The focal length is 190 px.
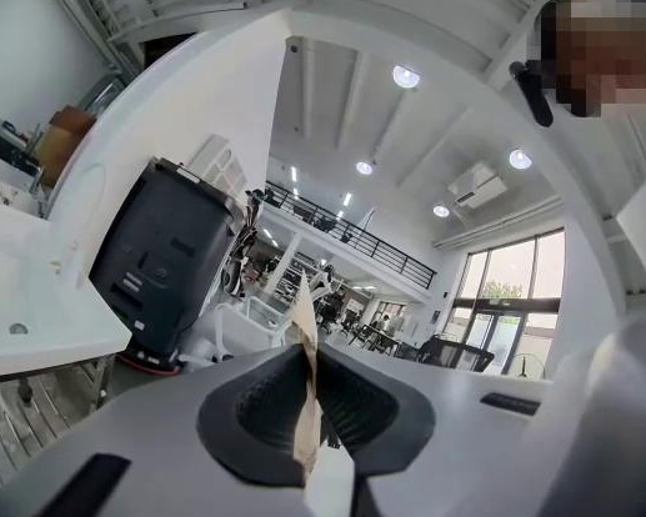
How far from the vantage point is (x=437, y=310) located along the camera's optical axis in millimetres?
5299

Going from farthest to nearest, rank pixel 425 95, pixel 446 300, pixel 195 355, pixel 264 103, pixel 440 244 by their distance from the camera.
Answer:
pixel 440 244
pixel 446 300
pixel 425 95
pixel 264 103
pixel 195 355

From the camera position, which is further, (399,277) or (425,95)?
(399,277)

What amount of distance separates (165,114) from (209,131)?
151.7cm

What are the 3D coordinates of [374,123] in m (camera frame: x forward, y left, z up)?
(4.757, -1.557, 3.966)

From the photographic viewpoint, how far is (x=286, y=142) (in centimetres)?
614.0

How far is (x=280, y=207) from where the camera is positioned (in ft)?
20.681

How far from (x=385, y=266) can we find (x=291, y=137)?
5536 millimetres

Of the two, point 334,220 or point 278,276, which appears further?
point 334,220

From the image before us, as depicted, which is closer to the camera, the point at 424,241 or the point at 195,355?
the point at 195,355

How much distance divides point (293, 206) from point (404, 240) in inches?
159.48

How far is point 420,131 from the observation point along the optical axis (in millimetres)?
4253

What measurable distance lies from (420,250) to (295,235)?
4317mm

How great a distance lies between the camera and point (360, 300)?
6575 millimetres

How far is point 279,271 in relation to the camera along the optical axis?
5722 millimetres

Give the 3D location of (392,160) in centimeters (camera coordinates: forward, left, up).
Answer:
(541.6, -224.6, 308.6)

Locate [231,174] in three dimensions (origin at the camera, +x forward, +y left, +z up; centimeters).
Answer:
(228.4, 124.3, 116.3)

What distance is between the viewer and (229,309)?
76.5cm

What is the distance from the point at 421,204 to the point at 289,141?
17.264 feet

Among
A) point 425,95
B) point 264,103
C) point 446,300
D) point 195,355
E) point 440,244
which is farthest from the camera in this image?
point 440,244

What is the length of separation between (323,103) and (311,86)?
62.2 centimetres

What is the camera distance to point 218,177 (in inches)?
80.39

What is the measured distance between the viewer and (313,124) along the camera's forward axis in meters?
5.541
